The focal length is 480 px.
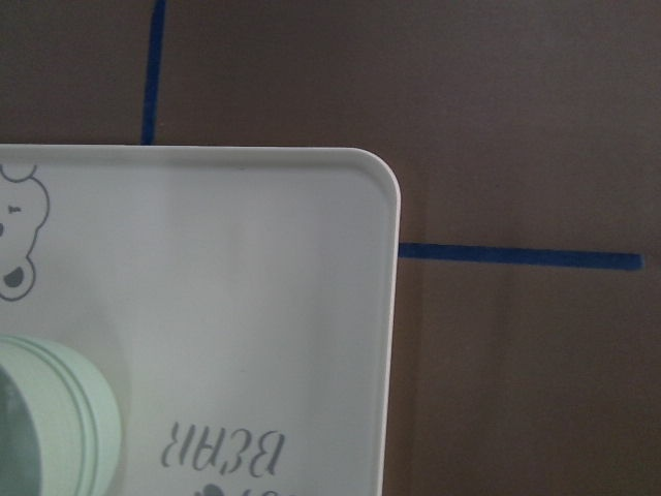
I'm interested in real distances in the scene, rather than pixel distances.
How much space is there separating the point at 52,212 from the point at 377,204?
233 mm

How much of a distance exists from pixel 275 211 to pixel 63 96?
185 mm

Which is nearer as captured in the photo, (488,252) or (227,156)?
(488,252)

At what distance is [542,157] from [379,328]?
0.148 meters

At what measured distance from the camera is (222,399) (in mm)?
314

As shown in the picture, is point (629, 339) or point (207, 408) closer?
point (629, 339)

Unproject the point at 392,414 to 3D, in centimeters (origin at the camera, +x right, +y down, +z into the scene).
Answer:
(3.8, 10.5, 29.9)

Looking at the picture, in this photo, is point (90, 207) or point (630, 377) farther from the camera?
point (90, 207)

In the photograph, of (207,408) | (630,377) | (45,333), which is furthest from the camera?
(45,333)

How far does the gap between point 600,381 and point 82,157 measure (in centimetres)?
37.3

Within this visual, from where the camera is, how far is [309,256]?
31.4 centimetres

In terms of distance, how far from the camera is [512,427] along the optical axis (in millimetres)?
289

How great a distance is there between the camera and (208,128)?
13.11 inches

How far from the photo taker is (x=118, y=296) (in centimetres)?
33.1

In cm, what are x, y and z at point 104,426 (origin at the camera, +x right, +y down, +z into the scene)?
(-13.3, 10.5, 27.9)

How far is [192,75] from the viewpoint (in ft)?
1.108

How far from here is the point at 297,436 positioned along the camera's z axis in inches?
12.01

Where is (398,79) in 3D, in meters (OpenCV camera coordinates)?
(0.044, -0.111, 0.316)

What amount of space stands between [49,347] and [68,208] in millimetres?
107

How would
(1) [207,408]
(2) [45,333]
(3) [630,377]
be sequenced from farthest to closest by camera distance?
(2) [45,333] → (1) [207,408] → (3) [630,377]

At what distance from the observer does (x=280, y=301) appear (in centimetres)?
31.4

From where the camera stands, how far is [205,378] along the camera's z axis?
0.317 metres

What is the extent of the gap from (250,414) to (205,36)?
0.862 ft
